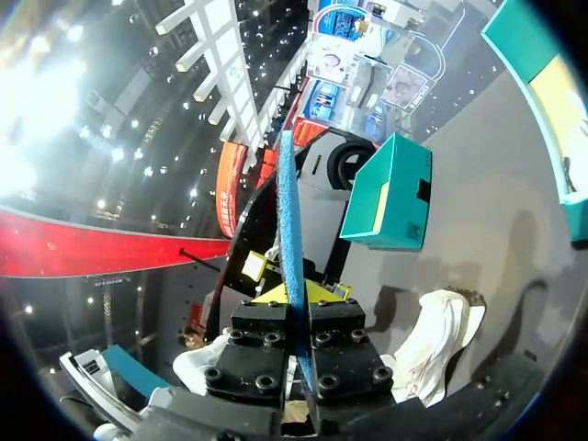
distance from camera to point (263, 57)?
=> The camera is 240.9 in from point (263, 57).
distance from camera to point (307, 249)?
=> The camera is 106.3 in from point (307, 249).
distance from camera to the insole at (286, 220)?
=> The camera is 3.7 in from the insole at (286, 220).
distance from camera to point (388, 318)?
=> The camera is 17.7 in from point (388, 318).
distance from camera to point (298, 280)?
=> The camera is 3.6 in from point (298, 280).
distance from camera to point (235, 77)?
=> The camera is 228.0 in from point (235, 77).
